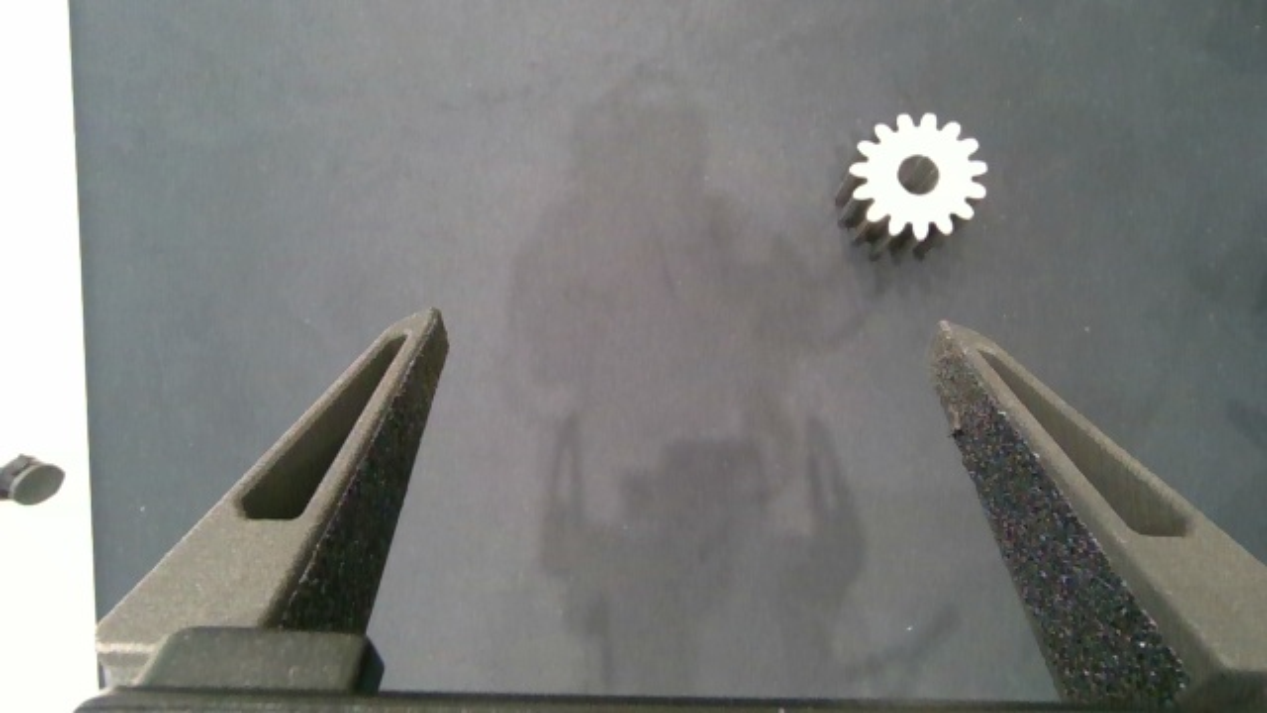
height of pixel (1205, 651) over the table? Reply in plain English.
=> Its height is 20.3 centimeters.
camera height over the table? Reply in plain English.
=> The camera is at 27.6 centimeters.
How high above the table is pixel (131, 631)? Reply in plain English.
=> It's 21.4 centimeters up.
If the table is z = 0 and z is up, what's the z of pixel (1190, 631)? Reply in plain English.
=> It's 20.2 centimeters up.
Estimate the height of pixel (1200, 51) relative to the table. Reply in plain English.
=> Its height is 0.0 centimeters.
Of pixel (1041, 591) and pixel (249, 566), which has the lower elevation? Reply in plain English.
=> Pixel (1041, 591) is lower.
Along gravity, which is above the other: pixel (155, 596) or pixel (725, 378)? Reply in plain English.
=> It's pixel (155, 596).
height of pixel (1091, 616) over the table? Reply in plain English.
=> Its height is 18.9 centimeters.
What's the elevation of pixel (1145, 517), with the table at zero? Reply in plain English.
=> It's 18.4 centimeters up.
